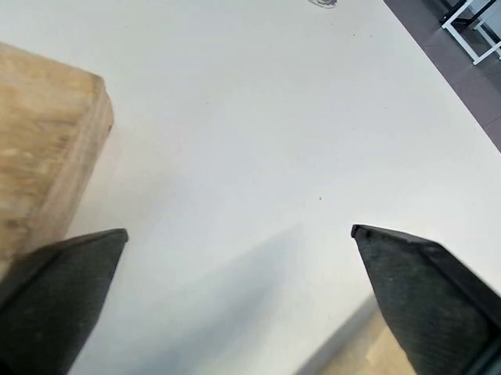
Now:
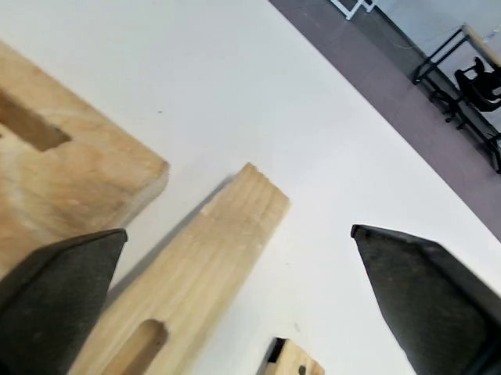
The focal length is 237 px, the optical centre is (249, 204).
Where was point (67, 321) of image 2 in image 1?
on the gripper
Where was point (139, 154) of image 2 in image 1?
moved
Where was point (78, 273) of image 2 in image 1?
on the gripper
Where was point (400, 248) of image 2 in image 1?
on the gripper
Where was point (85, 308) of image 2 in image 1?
on the gripper
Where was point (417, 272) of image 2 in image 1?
on the gripper
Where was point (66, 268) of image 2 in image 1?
on the gripper
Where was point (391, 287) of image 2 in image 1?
on the gripper
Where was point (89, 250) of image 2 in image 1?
on the gripper
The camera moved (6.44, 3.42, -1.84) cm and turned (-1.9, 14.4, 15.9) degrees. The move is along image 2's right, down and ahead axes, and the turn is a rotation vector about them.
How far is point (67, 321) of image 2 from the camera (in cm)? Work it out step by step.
Match in image 1: it moves with the camera, so can't triangulate
Estimated depth ≈ 6.7 cm
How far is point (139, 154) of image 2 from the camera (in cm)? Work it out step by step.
Match in image 1: it moved, so can't triangulate
Estimated depth ≈ 12.4 cm
